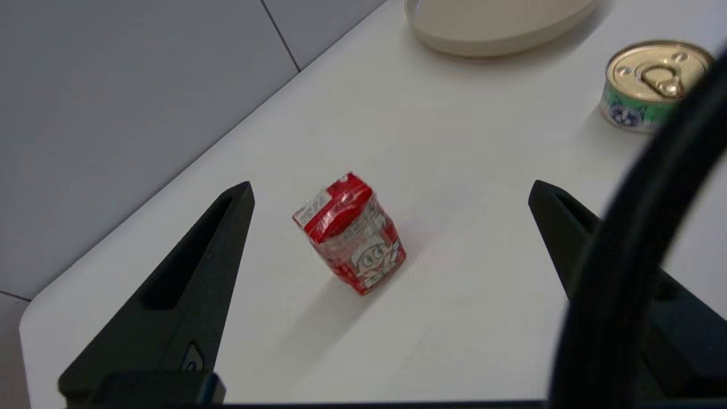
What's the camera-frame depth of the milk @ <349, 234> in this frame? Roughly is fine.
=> Looks like 23 centimetres.
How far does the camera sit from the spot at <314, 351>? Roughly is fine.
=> Maybe 27 centimetres.
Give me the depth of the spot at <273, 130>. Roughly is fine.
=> The camera is 43 centimetres from the spot at <273, 130>.
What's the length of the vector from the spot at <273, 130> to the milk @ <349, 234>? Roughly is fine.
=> It comes to 25 centimetres.
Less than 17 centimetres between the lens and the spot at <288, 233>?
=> No
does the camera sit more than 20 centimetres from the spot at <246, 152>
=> Yes
